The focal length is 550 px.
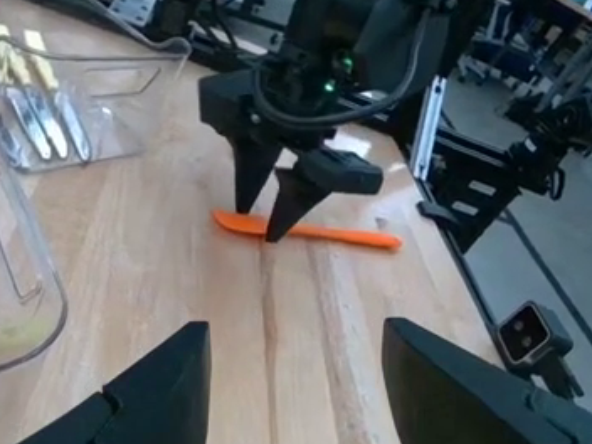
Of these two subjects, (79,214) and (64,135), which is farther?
(64,135)

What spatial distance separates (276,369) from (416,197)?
1.225ft

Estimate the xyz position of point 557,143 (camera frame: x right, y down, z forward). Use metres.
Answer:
(0.385, -0.115, 0.852)

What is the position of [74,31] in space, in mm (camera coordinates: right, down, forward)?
(-268, -231, 640)

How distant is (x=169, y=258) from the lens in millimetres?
403

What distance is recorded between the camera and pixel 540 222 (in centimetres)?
304.5

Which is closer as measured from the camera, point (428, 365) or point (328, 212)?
point (428, 365)

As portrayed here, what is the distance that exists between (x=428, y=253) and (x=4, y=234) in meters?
0.408

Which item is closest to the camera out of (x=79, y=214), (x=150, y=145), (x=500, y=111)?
(x=79, y=214)

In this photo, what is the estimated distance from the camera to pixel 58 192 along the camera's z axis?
40.7 centimetres

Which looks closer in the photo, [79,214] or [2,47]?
[79,214]

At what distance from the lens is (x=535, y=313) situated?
476 mm

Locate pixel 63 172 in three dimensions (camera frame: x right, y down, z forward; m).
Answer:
(-0.190, -0.041, 0.429)

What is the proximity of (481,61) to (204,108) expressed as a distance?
4.624m

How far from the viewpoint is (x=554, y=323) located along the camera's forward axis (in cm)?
46.8

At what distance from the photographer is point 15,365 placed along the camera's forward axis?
28.2 centimetres

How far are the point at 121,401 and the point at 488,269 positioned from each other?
246.3cm

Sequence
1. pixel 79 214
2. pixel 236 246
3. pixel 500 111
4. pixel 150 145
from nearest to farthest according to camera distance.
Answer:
pixel 79 214 < pixel 236 246 < pixel 150 145 < pixel 500 111

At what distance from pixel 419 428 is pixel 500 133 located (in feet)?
12.743

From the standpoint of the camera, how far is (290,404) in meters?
0.347

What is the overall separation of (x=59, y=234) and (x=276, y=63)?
0.648 ft

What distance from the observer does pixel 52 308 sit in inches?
12.60

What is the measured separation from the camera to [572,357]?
83.46 inches
